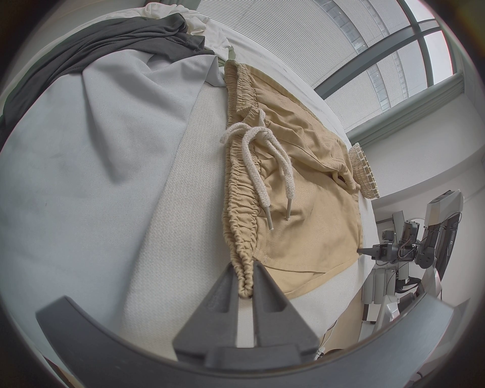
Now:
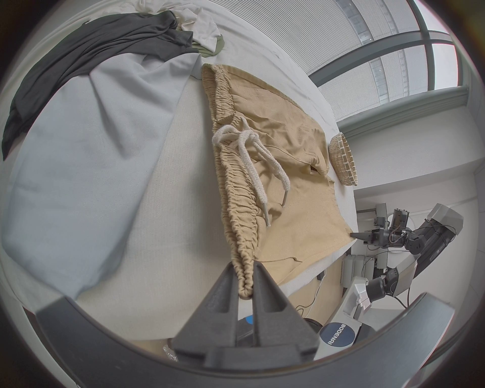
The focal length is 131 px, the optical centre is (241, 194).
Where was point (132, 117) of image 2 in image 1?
[129, 122]
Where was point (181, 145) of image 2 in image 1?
[199, 163]
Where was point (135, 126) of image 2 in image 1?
[132, 136]
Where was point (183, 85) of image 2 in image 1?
[197, 90]
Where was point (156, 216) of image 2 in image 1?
[166, 271]
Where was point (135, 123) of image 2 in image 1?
[132, 130]
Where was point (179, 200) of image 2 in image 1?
[199, 245]
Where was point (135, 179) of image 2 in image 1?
[130, 215]
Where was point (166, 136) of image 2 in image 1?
[177, 150]
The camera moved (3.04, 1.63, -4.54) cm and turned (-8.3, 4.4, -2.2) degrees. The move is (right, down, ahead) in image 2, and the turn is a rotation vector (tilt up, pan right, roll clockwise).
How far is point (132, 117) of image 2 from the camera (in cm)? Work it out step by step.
Same point in image 1: (129, 122)
Lens distortion: too large to triangulate
Depth: about 10.1 cm
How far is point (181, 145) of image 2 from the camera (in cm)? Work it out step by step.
Same point in image 1: (199, 163)
Lens distortion: too large to triangulate
Depth: about 15.1 cm
